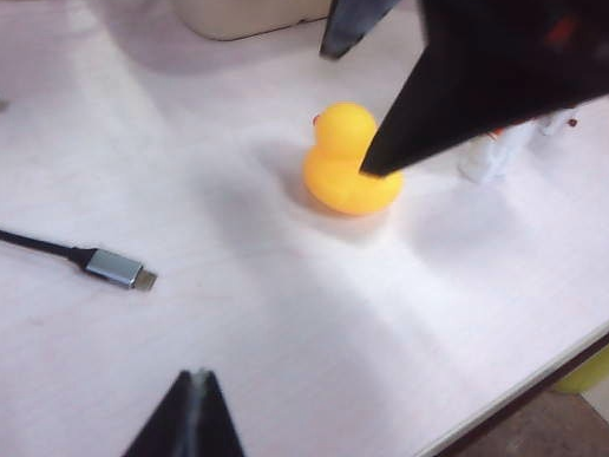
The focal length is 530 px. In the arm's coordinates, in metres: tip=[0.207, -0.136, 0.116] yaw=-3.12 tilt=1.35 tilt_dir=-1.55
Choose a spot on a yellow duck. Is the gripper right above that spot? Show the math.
Yellow duck: pixel (345, 126)
Where the gripper would land: below the picture
Offset right in the picture ≈ 0.051 m
Offset up in the picture ≈ 0.147 m
Picture right, in the arm's axes = (cos(yaw), sin(yaw)) = (cos(-3.12), sin(-3.12)) = (-1.000, -0.022)
Picture up, in the arm's axes = (-sin(yaw), cos(yaw)) = (0.022, -1.000)
Move = offset right × picture right + offset up × picture up = 0.051 × (-1.000, -0.022) + 0.147 × (0.022, -1.000) = (-0.048, -0.148) m
Target = tip + move = (0.207, -0.136) + (-0.048, -0.148) = (0.159, -0.284) m
Length of the move = √((-0.048)² + (-0.148)²) = 0.156 m
Lined up (within 0.02 m)? 0.156 ≥ 0.02, so no
